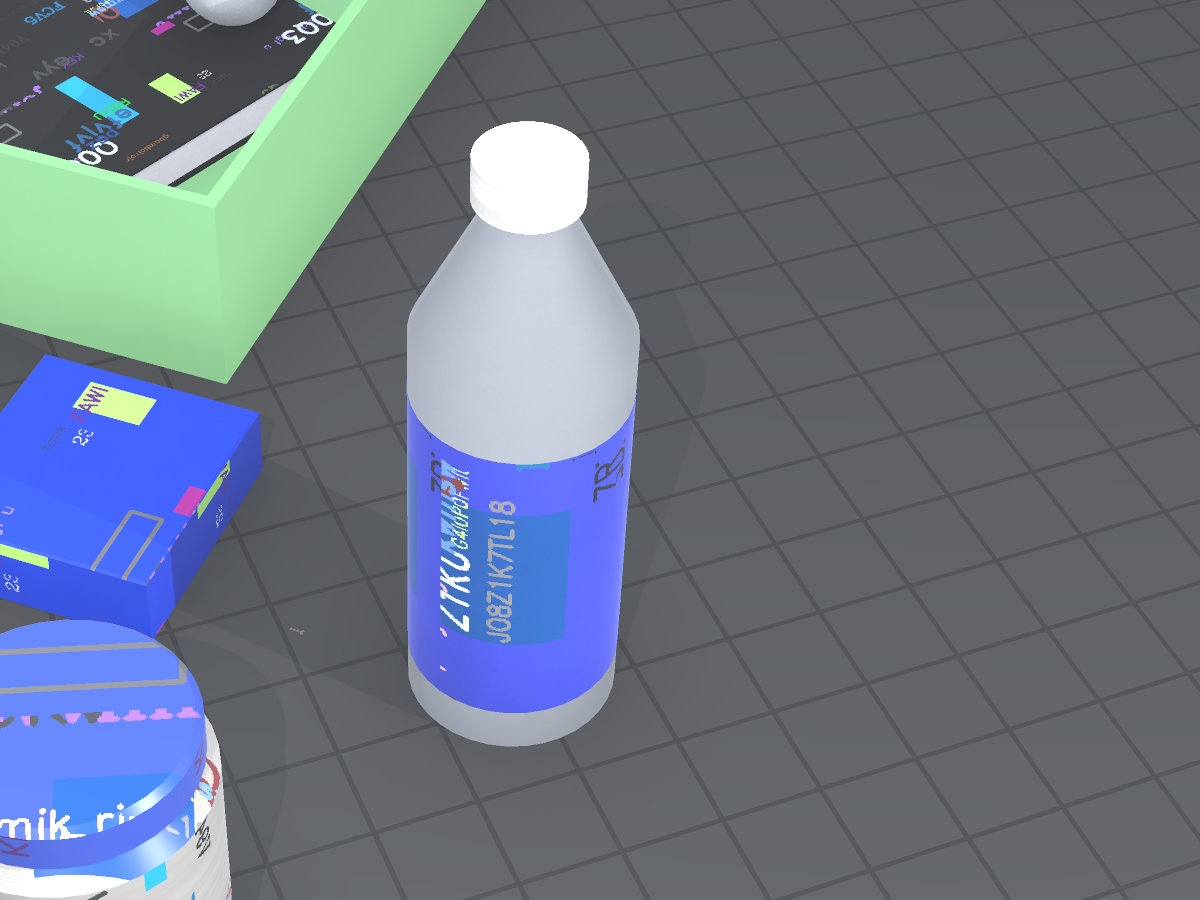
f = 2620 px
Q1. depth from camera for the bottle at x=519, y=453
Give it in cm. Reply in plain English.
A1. Roughly 69.0 centimetres from the viewpoint.

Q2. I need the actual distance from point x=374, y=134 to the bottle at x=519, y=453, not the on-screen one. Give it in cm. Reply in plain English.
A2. roughly 30.2 centimetres

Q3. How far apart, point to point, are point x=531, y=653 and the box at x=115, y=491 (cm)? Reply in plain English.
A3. About 14.9 centimetres apart.

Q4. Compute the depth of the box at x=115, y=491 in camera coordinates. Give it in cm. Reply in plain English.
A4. It's roughly 80.3 centimetres from the lens.

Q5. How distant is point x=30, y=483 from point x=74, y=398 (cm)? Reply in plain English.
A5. Roughly 4.0 centimetres in a straight line.

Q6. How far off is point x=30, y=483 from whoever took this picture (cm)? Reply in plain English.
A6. Point x=30, y=483 sits about 80.4 centimetres away.

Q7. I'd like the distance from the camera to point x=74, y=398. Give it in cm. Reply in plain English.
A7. Looks like 83.3 centimetres.

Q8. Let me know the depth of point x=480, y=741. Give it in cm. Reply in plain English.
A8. Maybe 77.2 centimetres.

